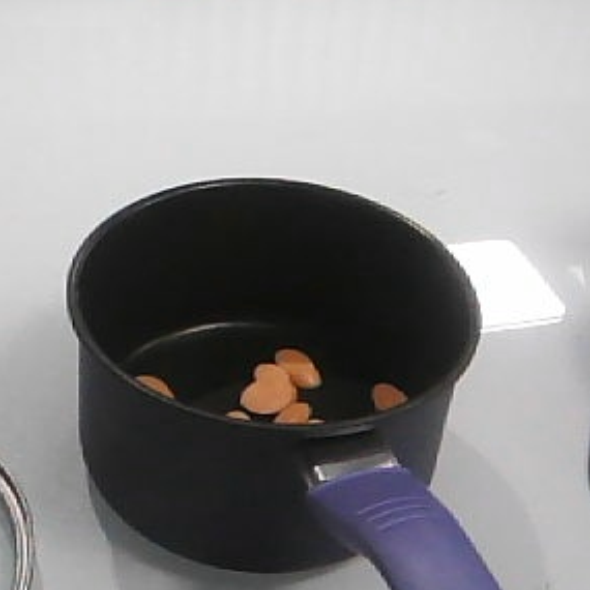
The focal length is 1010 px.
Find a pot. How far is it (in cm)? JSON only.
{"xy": [212, 276], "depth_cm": 50.9}
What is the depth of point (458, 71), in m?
0.850
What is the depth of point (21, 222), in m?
0.594
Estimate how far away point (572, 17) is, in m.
0.985
